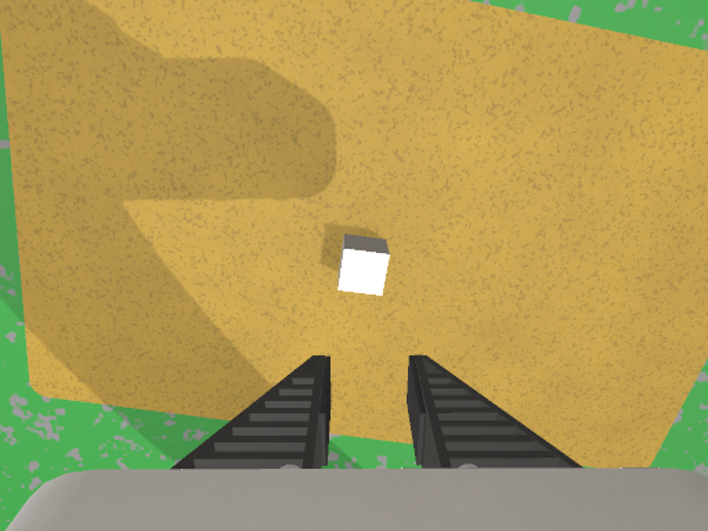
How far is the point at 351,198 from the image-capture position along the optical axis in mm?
253

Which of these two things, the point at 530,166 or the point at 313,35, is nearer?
the point at 313,35

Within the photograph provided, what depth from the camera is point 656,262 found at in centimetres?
27.0

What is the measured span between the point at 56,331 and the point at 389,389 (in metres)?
0.197

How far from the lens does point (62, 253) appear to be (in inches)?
10.29

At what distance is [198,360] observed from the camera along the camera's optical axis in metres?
0.288

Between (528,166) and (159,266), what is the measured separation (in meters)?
0.202

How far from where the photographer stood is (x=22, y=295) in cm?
27.0

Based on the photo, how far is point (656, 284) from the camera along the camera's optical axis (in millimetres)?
275

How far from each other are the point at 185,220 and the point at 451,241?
14.2 cm

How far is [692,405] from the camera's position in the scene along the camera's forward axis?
30.9 centimetres

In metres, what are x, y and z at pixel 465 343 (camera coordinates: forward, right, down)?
(0.288, 0.066, 0.046)

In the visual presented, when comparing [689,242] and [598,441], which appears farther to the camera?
[598,441]

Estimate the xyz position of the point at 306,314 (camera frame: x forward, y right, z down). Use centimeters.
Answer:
(27.8, -2.7, 2.8)

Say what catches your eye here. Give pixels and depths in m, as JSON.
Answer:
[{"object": "cube", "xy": [362, 264], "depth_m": 0.243}]

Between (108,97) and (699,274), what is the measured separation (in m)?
0.325

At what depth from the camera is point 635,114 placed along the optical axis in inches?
9.45

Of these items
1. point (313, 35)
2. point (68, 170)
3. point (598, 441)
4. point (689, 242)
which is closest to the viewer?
point (313, 35)
